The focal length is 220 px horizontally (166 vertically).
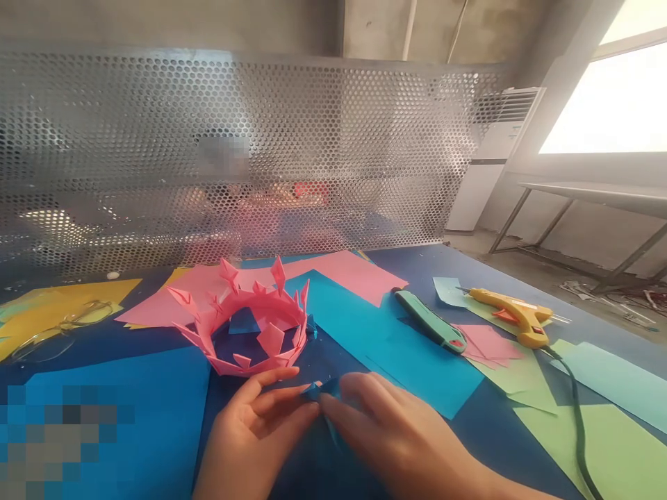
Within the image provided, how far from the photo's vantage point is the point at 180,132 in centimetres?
144.8

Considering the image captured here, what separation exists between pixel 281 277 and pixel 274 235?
13.63 inches

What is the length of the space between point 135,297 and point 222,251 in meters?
0.215

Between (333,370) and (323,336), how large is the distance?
6.0 cm

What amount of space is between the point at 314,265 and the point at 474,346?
31.8cm

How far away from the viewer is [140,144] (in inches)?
61.50

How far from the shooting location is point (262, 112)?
49.43 inches

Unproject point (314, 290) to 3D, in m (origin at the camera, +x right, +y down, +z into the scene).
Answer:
(-0.038, 0.105, 0.423)

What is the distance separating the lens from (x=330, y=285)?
0.441 metres

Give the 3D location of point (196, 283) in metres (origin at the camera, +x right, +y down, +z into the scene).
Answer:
(-0.302, 0.097, 0.451)

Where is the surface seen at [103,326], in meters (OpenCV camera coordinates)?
(-0.376, 0.168, 0.321)

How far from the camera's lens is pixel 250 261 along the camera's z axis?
20.81 inches

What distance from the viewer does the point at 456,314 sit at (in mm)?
376

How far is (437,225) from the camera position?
2.107ft

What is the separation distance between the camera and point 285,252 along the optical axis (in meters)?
0.560

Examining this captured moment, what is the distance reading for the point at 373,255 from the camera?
23.13 inches
